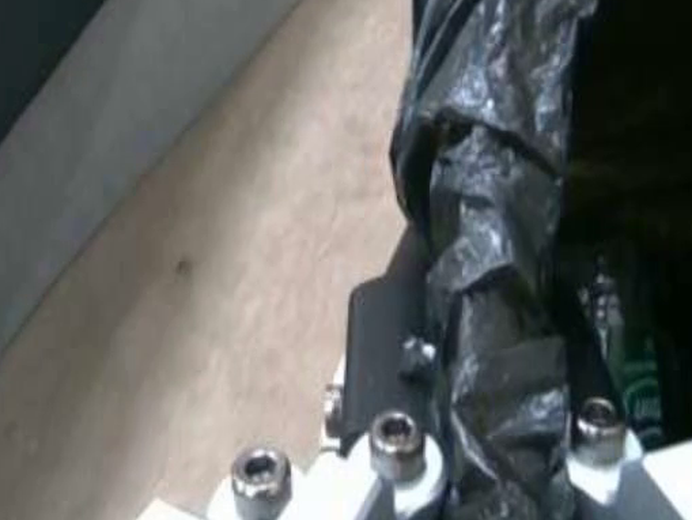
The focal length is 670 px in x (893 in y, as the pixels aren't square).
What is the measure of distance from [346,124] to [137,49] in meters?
0.22

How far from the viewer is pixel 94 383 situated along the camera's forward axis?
2.023 ft

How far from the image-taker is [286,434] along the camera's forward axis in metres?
0.53

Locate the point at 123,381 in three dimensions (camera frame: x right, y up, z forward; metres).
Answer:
(-0.202, -0.083, 0.606)

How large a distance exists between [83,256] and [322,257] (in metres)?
0.28

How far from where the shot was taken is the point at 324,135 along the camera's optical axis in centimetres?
67.9

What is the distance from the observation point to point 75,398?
61.4 centimetres

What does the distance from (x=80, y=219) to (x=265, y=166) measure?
0.648ft

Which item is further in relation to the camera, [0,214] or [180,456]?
[0,214]

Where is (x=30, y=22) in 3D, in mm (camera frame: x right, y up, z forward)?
(-266, 150, 567)

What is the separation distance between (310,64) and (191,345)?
0.938ft

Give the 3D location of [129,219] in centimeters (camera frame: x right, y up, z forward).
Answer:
(-23.0, 3.2, 71.5)

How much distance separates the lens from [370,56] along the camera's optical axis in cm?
71.6

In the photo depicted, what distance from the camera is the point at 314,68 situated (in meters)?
0.74

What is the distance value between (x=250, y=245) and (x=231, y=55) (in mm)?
225

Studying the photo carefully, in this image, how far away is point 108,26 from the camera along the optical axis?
2.137 ft

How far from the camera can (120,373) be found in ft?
2.01

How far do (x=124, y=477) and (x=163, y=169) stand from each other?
0.934 ft

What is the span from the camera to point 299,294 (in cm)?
58.0
